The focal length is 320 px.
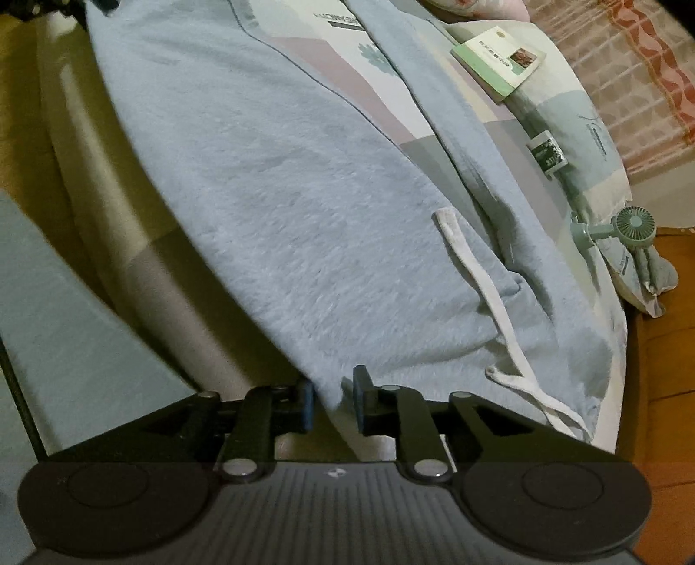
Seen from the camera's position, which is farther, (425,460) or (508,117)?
(508,117)

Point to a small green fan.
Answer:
(626,226)

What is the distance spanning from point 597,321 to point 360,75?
0.416 meters

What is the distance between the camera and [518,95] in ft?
1.937

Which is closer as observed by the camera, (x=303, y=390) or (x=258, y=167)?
(x=303, y=390)

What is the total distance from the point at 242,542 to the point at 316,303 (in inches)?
5.07

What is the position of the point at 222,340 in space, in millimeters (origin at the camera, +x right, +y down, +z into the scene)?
(-59, 21, 159)

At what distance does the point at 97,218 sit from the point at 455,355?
25.0 centimetres

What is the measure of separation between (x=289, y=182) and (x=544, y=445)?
6.84 inches

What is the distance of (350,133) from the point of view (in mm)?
215

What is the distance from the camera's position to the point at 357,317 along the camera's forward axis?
170 millimetres

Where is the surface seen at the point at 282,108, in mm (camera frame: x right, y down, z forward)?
(-38, -131, 195)

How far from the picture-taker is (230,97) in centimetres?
17.7

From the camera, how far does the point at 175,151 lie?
14.3 cm

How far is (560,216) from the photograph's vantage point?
1.776 ft

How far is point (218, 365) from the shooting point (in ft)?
0.509

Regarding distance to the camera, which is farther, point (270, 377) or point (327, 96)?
point (327, 96)

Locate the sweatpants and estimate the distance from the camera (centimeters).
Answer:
(282, 196), 17.3 centimeters

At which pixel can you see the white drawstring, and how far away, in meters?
(491, 296), 0.238 meters

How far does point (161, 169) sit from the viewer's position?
13.6 cm
